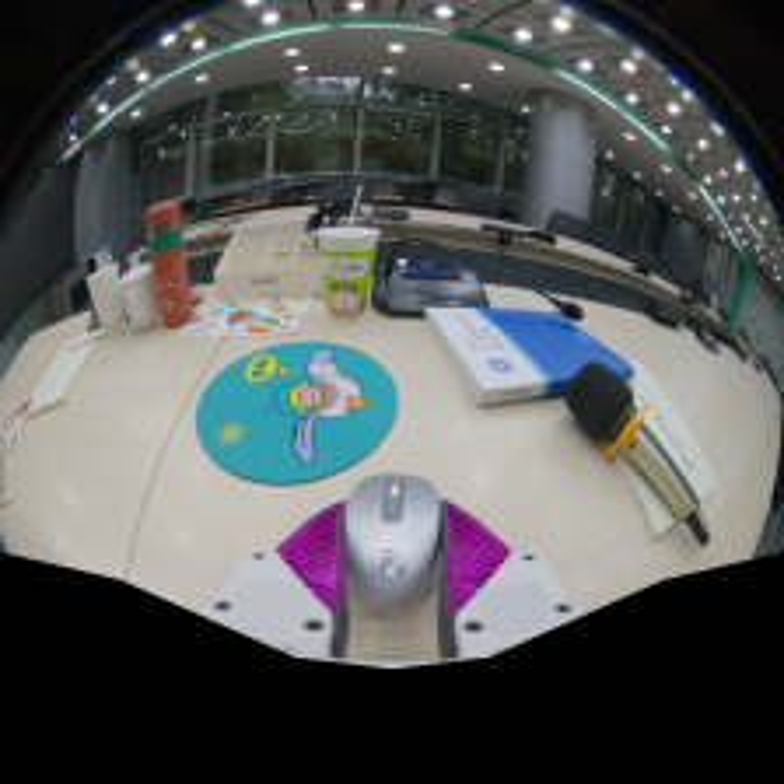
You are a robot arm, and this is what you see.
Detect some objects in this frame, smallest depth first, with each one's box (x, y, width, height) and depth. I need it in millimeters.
1. black foam microphone: [567, 364, 143, 182]; 256 mm
2. teal round mouse pad: [196, 343, 203, 140]; 297 mm
3. blue and white book: [427, 308, 207, 98]; 361 mm
4. green paper cup: [315, 228, 67, 90]; 377 mm
5. red bottle: [147, 200, 45, 129]; 384 mm
6. black foam microphone: [178, 196, 22, 18]; 388 mm
7. sticker sheet: [182, 298, 130, 42]; 456 mm
8. black foam microphone: [536, 290, 48, 32]; 459 mm
9. beige storage box: [214, 220, 108, 81]; 512 mm

